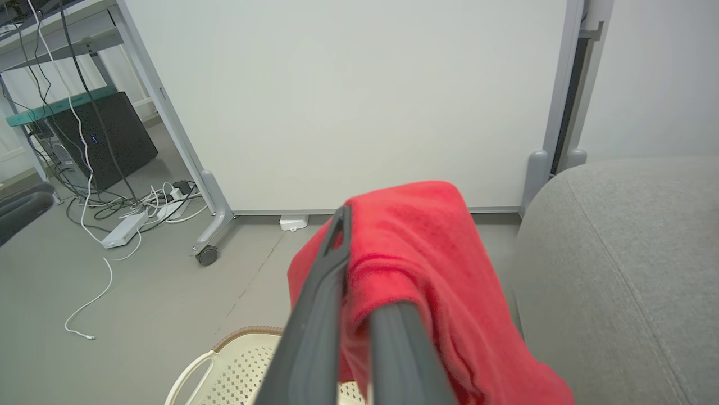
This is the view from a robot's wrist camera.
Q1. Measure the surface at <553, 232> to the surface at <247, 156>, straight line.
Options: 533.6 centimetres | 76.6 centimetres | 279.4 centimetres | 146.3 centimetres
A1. 76.6 centimetres

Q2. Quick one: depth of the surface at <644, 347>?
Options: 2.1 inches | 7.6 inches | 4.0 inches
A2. 7.6 inches

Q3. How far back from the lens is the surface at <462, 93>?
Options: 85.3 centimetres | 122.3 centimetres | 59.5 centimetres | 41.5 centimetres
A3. 59.5 centimetres

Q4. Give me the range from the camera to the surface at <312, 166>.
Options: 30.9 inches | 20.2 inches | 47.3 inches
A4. 30.9 inches

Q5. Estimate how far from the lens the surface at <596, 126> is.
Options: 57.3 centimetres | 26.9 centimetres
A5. 57.3 centimetres

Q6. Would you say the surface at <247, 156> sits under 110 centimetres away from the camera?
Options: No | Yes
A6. Yes

